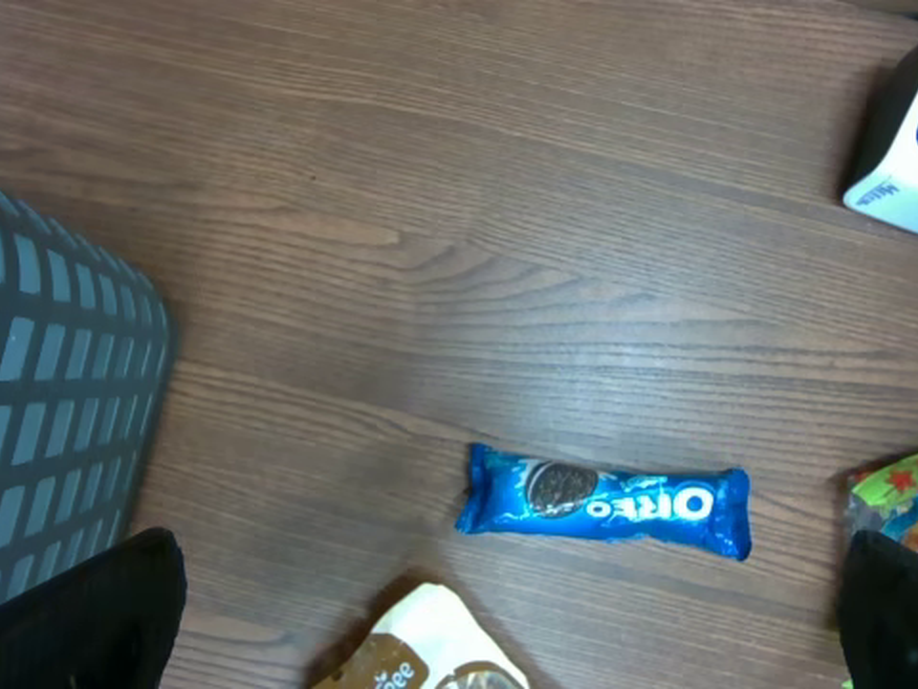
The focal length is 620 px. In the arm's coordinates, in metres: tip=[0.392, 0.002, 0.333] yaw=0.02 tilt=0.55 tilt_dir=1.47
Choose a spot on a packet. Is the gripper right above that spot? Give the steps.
Packet: at (534, 496)
Spot straight below the gripper: (465, 436)
Gap right in the picture ≈ 0.043 m
Gap up in the picture ≈ -0.036 m
Picture right, in the arm's axes = (cos(yaw), sin(yaw)) = (cos(0.02), sin(0.02)) = (1.000, 0.020)
Picture up, in the arm's axes = (-sin(yaw), cos(yaw)) = (-0.020, 1.000)
Move = gap right · picture right + gap up · picture up = 0.043 · (1.000, 0.020) + (-0.036) · (-0.020, 1.000) = (0.044, -0.035) m
New position = tip + move = (0.392, 0.002) + (0.044, -0.035) = (0.436, -0.033) m
Length of the move = √(0.044² + (-0.035)²) = 0.056 m
Lined up (within 0.02 m)? 0.056 ≥ 0.02, so no
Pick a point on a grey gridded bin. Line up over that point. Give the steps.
Grey gridded bin: at (29, 332)
Spot straight below the gripper: (465, 436)
Gap right in the picture ≈ -0.173 m
Gap up in the picture ≈ 0.049 m
Picture right, in the arm's axes = (cos(yaw), sin(yaw)) = (cos(0.02), sin(0.02)) = (1.000, 0.020)
Picture up, in the arm's axes = (-sin(yaw), cos(yaw)) = (-0.020, 1.000)
Move = gap right · picture right + gap up · picture up = -0.173 · (1.000, 0.020) + 0.049 · (-0.020, 1.000) = (-0.174, 0.046) m
New position = tip + move = (0.392, 0.002) + (-0.174, 0.046) = (0.218, 0.048) m
Length of the move = √((-0.174)² + 0.046²) = 0.180 m
Lined up before the move (within 0.02 m)? 0.180 ≥ 0.02, so no
